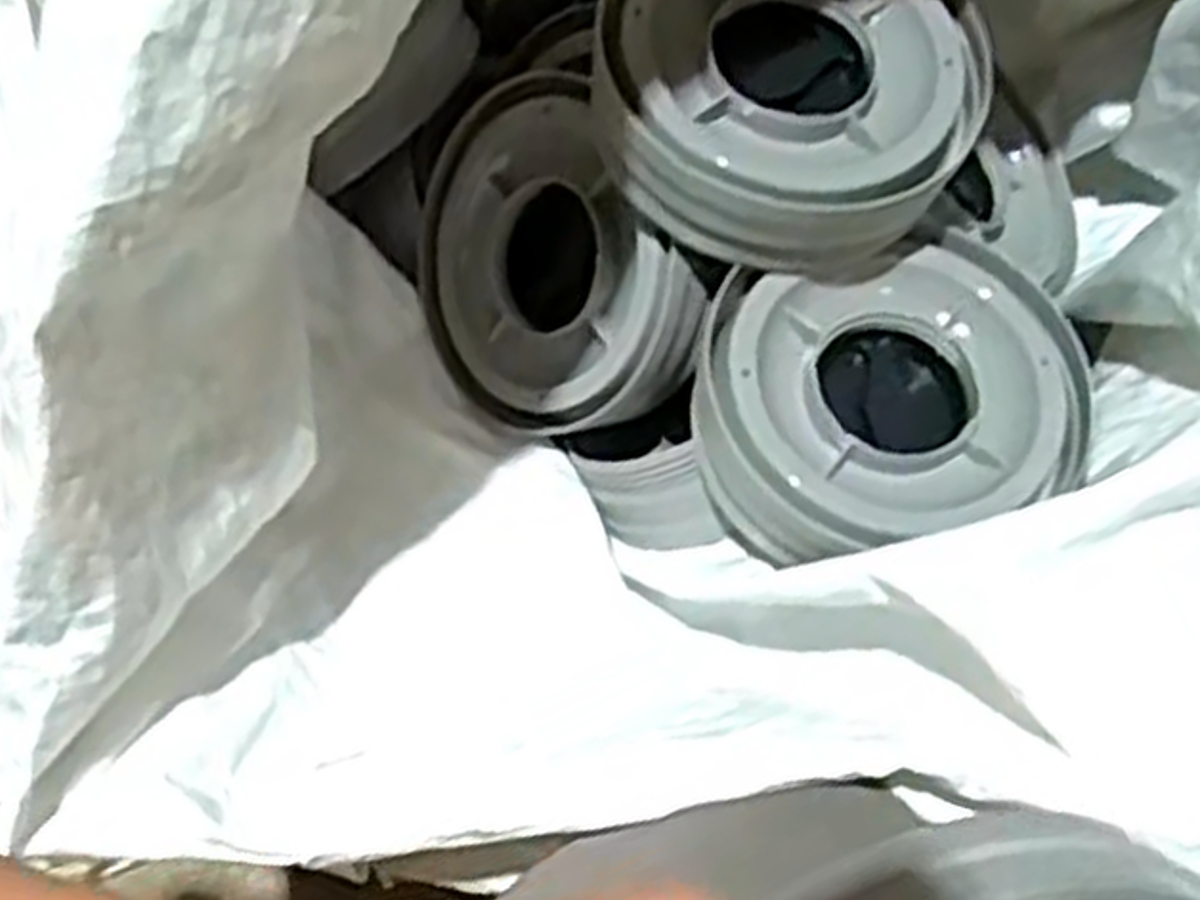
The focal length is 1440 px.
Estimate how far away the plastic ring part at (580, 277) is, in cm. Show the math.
Opposite edges: (472, 106), (650, 412)
Physical size ~ 17.0 cm
Apparent size = sqrt((650 - 472)**2 + (412 - 106)**2) = 354 px
Depth = focal length * physical size / apparent size = 1440 * 17.0 / 354 = 69.2 cm
